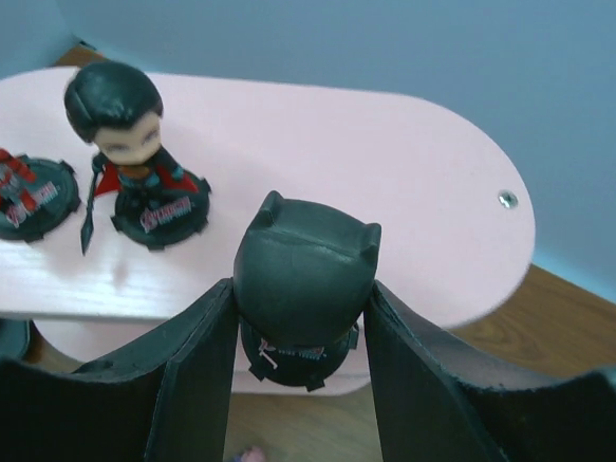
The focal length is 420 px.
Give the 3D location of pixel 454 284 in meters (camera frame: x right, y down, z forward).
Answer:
(0.087, 0.032, 0.245)

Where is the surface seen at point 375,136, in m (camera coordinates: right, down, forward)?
(0.048, -0.066, 0.294)

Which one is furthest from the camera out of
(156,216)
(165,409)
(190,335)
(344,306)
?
(156,216)

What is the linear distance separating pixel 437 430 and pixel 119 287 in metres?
0.20

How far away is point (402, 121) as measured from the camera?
0.30 m

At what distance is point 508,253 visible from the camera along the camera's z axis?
260 millimetres

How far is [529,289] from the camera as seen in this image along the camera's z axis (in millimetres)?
657

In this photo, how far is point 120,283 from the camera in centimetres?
22.4

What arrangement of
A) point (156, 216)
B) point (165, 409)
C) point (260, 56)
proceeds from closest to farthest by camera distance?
point (165, 409) < point (156, 216) < point (260, 56)

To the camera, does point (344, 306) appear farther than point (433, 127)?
No

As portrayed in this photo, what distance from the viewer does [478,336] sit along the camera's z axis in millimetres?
611

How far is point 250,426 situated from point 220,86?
16.38 inches

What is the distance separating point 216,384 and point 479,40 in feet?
1.59

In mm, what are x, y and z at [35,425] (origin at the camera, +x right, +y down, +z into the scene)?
(-27, 19, 40)

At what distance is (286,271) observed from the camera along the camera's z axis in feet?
0.37

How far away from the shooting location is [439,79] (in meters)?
0.52

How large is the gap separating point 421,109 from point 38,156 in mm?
262

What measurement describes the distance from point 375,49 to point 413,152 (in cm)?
29.9

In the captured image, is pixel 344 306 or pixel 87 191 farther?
pixel 87 191

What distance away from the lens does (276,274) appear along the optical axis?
4.46 inches

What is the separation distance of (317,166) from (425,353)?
20.7 centimetres

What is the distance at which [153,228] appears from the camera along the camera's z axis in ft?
0.77

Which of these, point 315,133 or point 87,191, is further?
point 315,133
